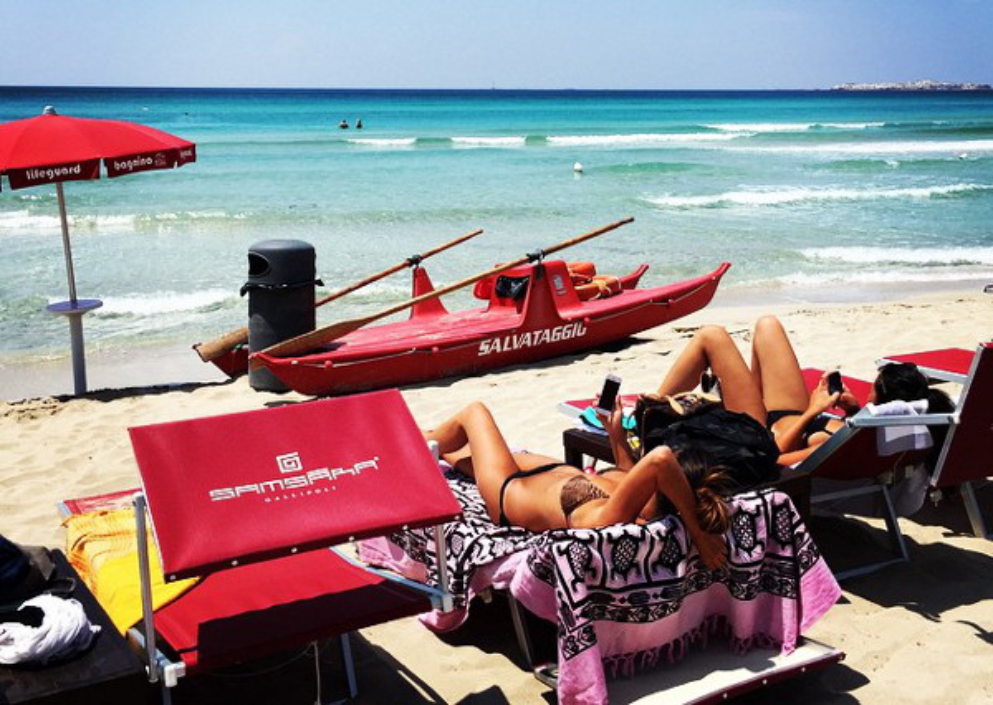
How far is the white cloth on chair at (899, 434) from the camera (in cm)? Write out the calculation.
Endpoints: (865, 410), (927, 401)
True size ≈ 25.0 cm
Apparent size = √((927 − 865)² + (410 − 401)²) = 63 px
Focal length ≈ 1110 px
Distance = focal length × true size / apparent size = 1110 × 25.0 / 63 = 440.5 cm
